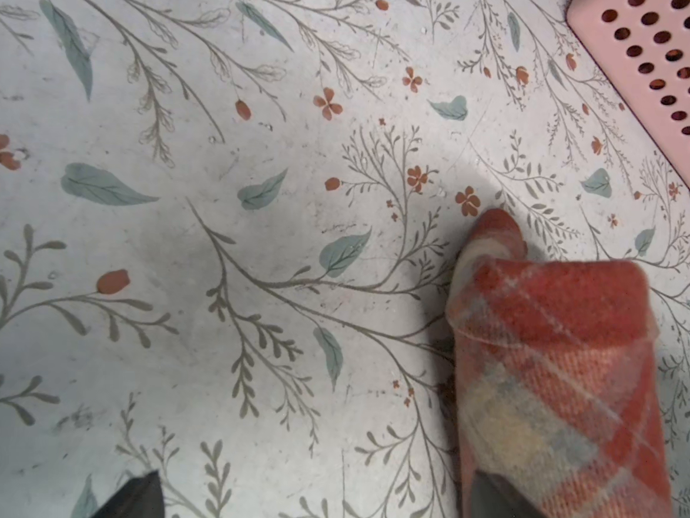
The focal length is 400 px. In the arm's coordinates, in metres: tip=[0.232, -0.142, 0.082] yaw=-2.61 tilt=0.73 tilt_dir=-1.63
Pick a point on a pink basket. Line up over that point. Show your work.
Pink basket: at (673, 16)
Spot straight below the gripper: (233, 427)
Gap right in the picture ~ 0.244 m
Gap up in the picture ~ 0.206 m
Picture right, in the arm's axes = (cos(yaw), sin(yaw)) = (cos(-2.61), sin(-2.61)) = (-0.862, -0.507)
Picture up, in the arm's axes = (-sin(yaw), cos(yaw)) = (0.507, -0.862)
Move = gap right * picture right + gap up * picture up = 0.244 * (-0.862, -0.507) + 0.206 * (0.507, -0.862) = (-0.106, -0.301) m
New position = tip + move = (0.232, -0.142) + (-0.106, -0.301) = (0.126, -0.443) m
Distance to move = sqrt((-0.106)**2 + (-0.301)**2) = 0.319 m
Lined up before moving (within 0.02 m)? 0.319 >= 0.02, so no
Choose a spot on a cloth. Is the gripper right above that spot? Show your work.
Cloth: at (552, 324)
Spot straight below the gripper: (233, 427)
Gap right in the picture ~ 0.105 m
Gap up in the picture ~ 0.037 m
Picture right, in the arm's axes = (cos(yaw), sin(yaw)) = (cos(-2.61), sin(-2.61)) = (-0.862, -0.507)
Picture up, in the arm's axes = (-sin(yaw), cos(yaw)) = (0.507, -0.862)
Move = gap right * picture right + gap up * picture up = 0.105 * (-0.862, -0.507) + 0.037 * (0.507, -0.862) = (-0.072, -0.085) m
New position = tip + move = (0.232, -0.142) + (-0.072, -0.085) = (0.160, -0.227) m
Distance to move = sqrt((-0.072)**2 + (-0.085)**2) = 0.111 m
Lined up (within 0.02 m)? 0.111 >= 0.02, so no
